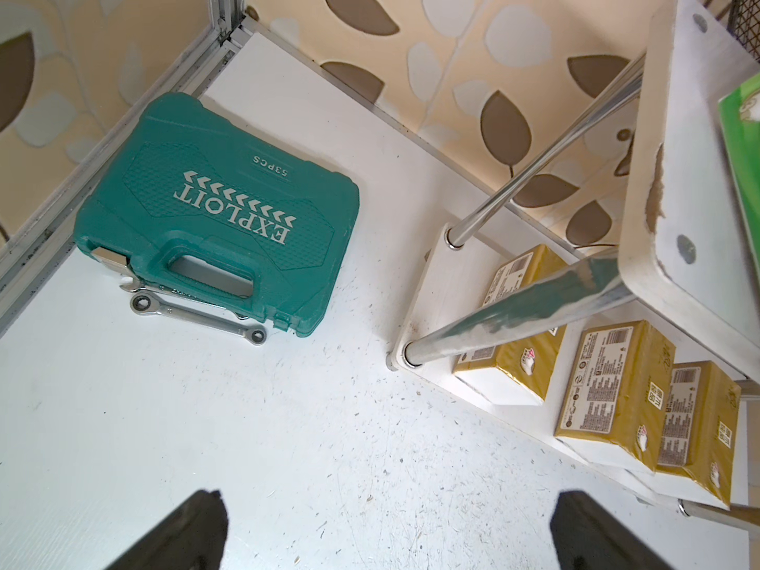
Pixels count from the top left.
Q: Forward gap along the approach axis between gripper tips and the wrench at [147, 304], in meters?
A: 0.270
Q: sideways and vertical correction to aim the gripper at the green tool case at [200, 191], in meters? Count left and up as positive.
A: [+0.200, +0.027]
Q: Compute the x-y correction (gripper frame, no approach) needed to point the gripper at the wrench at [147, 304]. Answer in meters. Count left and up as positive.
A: [+0.257, -0.073]
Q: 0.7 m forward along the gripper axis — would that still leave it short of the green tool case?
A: no
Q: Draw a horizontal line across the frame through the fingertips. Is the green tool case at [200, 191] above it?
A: yes
